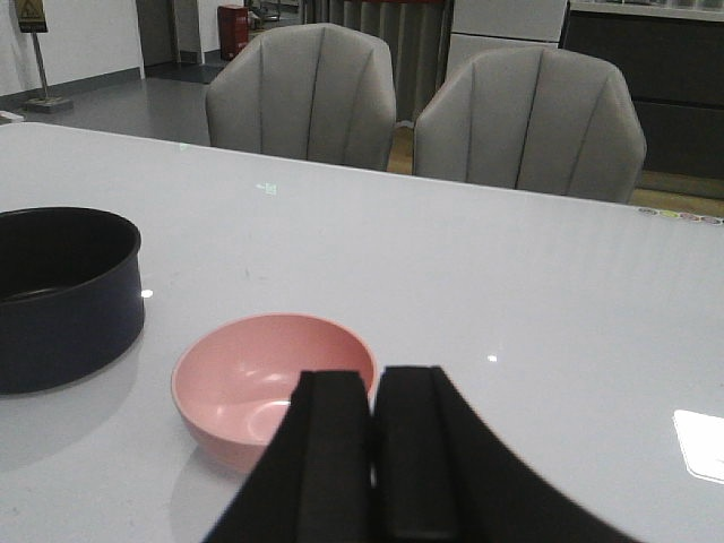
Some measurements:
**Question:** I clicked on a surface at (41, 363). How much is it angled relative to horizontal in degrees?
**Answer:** 84°.

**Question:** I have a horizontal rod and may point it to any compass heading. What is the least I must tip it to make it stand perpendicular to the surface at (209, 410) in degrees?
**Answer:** 30°.

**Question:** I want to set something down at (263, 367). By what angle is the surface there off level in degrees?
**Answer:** 55°.

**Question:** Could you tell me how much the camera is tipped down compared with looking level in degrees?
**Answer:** 29°.

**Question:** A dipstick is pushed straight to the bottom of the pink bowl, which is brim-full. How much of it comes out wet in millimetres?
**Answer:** 49 mm.

